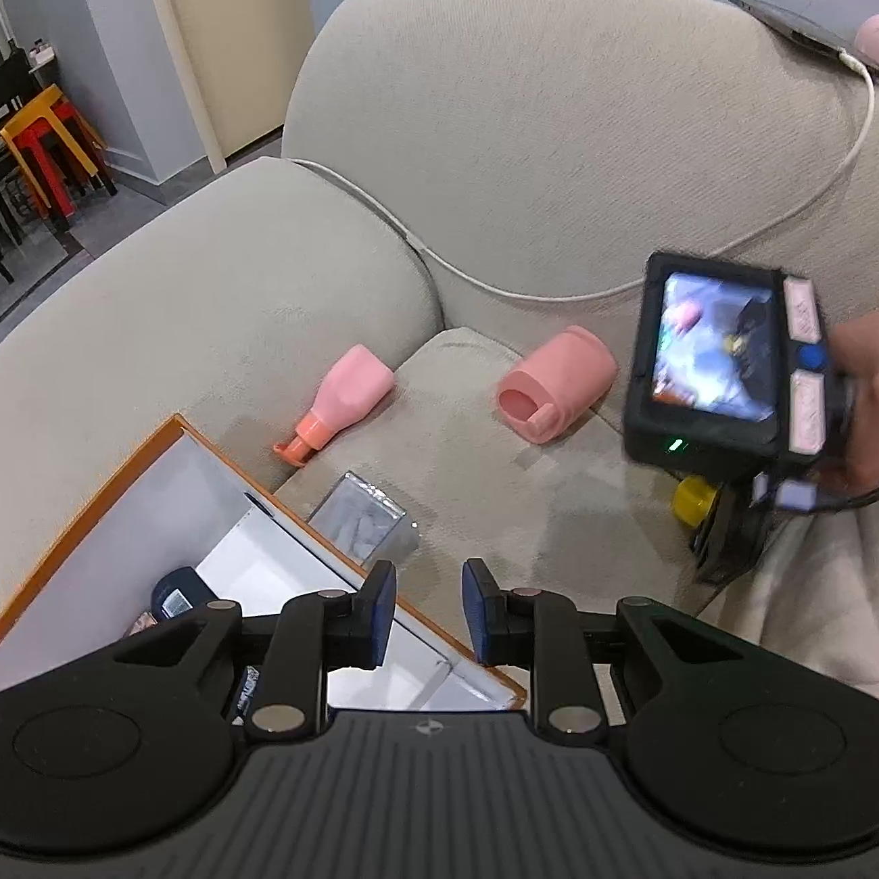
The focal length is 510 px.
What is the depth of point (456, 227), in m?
0.35
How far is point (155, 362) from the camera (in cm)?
34.7
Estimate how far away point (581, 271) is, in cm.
29.7
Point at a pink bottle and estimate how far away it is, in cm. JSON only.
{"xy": [341, 405], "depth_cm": 35.2}
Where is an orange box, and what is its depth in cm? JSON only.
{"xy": [54, 561], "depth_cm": 21.0}
